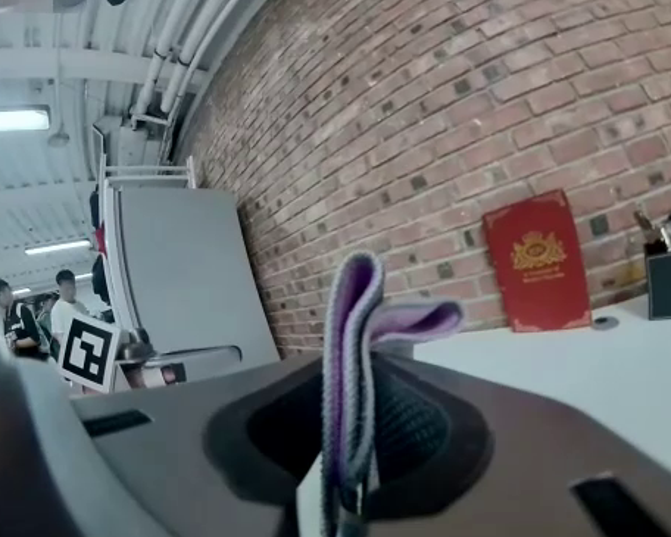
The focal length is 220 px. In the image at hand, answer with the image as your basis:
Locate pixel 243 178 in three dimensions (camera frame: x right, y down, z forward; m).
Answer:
(-0.475, -0.444, 1.036)

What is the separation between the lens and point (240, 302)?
931 millimetres

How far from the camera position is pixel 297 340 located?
99.0cm

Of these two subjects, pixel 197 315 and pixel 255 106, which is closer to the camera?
pixel 197 315

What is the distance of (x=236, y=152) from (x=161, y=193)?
0.48 m

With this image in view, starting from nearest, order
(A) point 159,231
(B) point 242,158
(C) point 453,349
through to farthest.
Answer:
(C) point 453,349 < (A) point 159,231 < (B) point 242,158

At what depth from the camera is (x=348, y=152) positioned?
0.62 m

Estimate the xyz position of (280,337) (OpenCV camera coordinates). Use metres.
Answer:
(-0.275, 0.344, 1.086)

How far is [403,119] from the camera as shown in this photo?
0.49 m

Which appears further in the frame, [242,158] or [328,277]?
[242,158]

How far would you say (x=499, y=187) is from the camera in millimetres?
393

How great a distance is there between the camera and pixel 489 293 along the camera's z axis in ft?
1.50

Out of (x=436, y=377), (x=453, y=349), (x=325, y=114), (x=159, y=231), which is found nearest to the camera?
(x=436, y=377)

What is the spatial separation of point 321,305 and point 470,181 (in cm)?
64.1

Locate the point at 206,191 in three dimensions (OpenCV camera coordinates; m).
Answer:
(-0.583, -0.328, 0.894)

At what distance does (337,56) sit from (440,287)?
2.688 ft

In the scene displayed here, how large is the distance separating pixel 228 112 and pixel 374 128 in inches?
40.72

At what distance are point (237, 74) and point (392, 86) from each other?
42.08 inches

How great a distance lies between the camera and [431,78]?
0.41m

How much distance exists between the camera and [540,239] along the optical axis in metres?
0.32

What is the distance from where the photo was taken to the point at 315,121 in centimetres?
67.6

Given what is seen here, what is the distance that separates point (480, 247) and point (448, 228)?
9.1 centimetres

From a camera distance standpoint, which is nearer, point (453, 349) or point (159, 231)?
point (453, 349)
